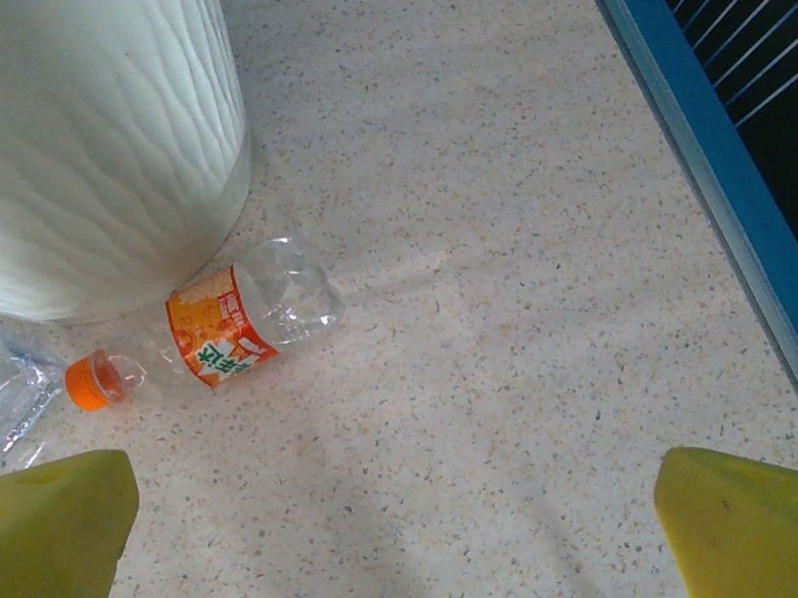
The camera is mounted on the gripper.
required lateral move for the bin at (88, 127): left
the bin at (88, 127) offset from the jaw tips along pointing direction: 11.1 cm
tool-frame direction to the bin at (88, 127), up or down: up
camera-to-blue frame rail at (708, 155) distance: 39.8 cm
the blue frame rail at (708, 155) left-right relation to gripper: right
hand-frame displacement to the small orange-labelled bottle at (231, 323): left 8.3 cm; down 7.0 cm; forward 16.8 cm
